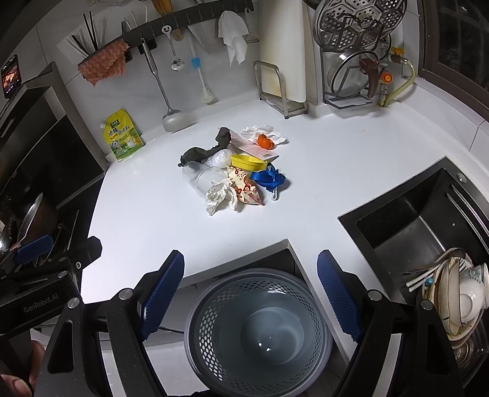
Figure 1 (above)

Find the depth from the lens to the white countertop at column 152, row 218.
41.3 centimetres
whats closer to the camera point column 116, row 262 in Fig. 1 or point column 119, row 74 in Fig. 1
Point column 116, row 262 in Fig. 1
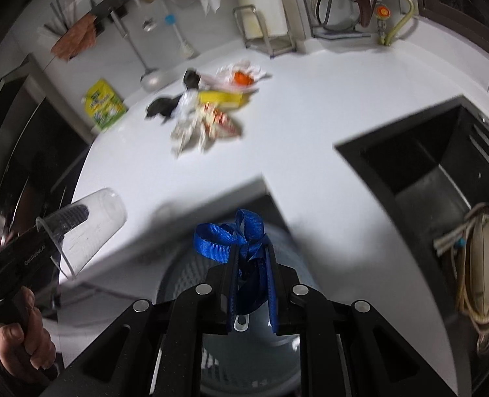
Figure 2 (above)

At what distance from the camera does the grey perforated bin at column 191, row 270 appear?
32.2 centimetres
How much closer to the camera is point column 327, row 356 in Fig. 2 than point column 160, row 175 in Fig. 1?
47.4 centimetres
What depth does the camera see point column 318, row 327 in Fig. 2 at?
5.4 centimetres
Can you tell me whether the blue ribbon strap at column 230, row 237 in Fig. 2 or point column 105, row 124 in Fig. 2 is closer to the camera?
The blue ribbon strap at column 230, row 237 in Fig. 2
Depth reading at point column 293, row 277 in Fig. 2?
8.8 centimetres
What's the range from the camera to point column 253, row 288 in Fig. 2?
10.0 centimetres
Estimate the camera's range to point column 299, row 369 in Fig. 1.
28.2 centimetres
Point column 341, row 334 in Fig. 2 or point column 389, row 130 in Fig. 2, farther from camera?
Point column 389, row 130 in Fig. 2
